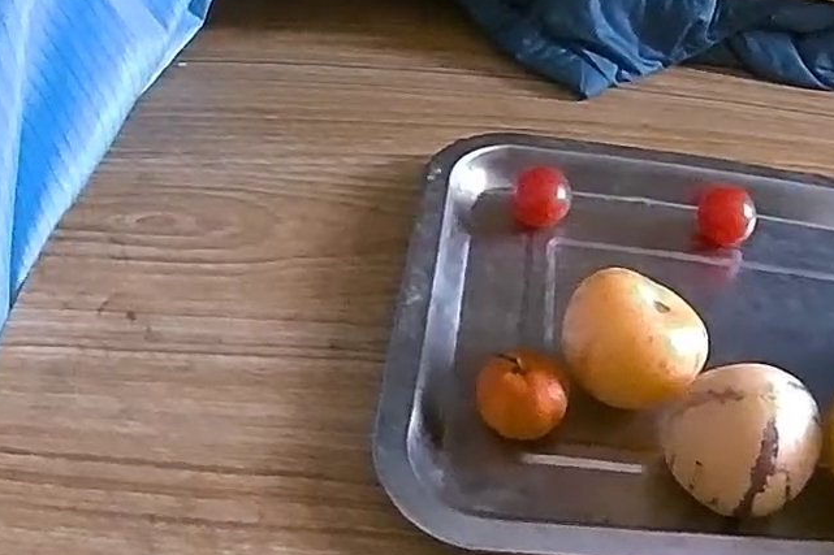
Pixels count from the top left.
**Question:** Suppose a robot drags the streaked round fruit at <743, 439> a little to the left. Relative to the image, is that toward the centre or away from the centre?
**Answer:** toward the centre

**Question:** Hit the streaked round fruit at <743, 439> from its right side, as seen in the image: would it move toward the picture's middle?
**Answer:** yes

